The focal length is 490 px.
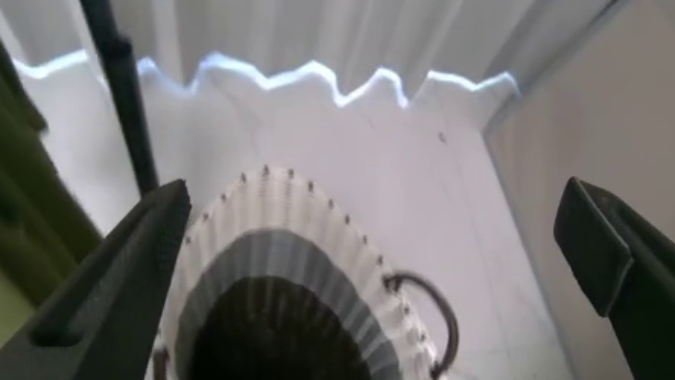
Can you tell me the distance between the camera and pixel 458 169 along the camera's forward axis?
1.40m

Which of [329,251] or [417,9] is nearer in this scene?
[329,251]

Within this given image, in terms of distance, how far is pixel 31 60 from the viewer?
119.1 centimetres

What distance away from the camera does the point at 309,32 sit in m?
1.24

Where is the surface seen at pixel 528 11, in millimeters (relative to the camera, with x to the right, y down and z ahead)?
(491, -459, 1269)

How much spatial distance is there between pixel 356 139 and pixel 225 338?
649 millimetres

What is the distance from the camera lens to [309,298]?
955 mm

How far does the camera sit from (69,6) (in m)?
1.05

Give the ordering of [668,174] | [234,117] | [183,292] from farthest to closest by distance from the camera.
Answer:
1. [234,117]
2. [668,174]
3. [183,292]

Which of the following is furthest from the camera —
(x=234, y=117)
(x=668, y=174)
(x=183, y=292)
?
(x=234, y=117)

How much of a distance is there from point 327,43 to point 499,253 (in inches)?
28.23

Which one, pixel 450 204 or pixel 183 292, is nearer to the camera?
pixel 183 292

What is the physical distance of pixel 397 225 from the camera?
1265 mm

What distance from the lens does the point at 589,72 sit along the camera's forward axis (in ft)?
3.79

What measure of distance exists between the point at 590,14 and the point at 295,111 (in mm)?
830

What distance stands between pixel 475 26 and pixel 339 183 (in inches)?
21.20

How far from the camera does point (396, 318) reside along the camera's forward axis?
70.2 cm

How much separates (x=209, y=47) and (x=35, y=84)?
1.421 feet

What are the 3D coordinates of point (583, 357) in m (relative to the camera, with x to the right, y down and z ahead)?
(0.603, 0.412, 1.180)

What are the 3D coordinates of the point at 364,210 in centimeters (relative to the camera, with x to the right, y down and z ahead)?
(6.9, 5.3, 126.3)

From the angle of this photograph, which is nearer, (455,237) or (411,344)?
(411,344)

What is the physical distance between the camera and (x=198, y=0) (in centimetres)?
107.2

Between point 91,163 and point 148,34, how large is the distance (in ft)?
1.07
